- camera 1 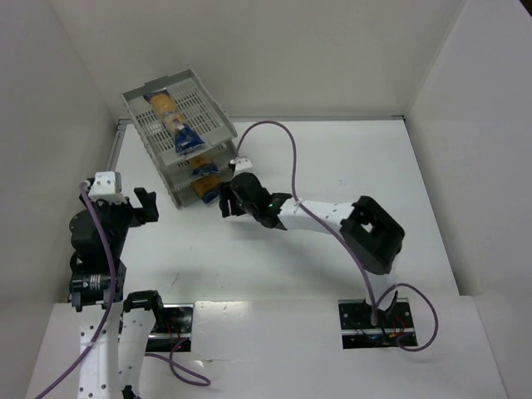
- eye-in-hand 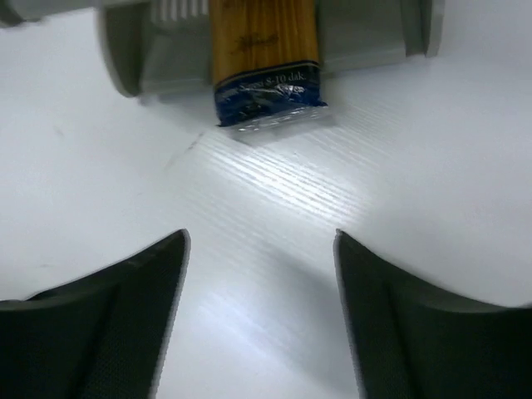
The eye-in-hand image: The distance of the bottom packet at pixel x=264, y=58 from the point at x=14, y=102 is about 27.4 cm.
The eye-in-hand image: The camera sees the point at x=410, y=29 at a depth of 21.2 cm.
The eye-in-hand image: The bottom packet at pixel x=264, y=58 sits 21.4 cm from the camera.
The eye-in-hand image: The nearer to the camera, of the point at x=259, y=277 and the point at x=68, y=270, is the point at x=259, y=277.
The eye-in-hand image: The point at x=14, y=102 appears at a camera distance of 32.2 cm.
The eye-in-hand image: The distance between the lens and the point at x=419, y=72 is 22.3 cm.
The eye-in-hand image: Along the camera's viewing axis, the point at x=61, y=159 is 29.9 cm out.
